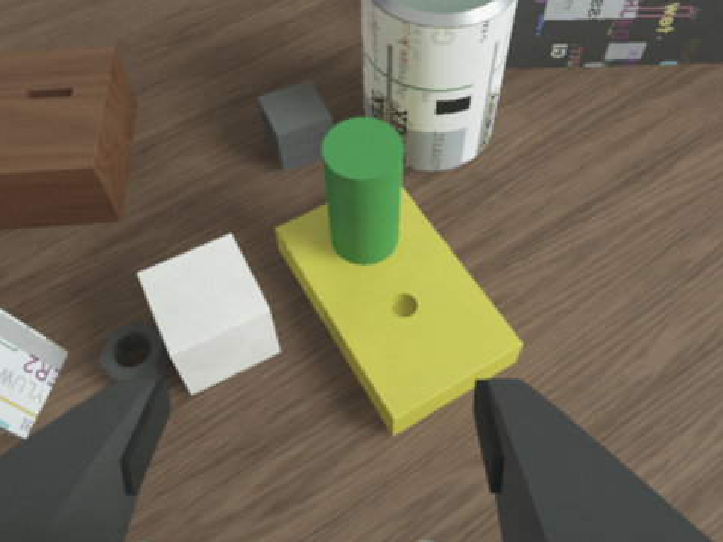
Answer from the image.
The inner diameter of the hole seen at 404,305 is 0.5 inches.
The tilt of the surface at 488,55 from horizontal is 90°.
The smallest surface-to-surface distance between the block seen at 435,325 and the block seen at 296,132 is 1.6 inches.
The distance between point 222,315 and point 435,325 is 3.7 inches.
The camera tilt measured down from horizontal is 60°.
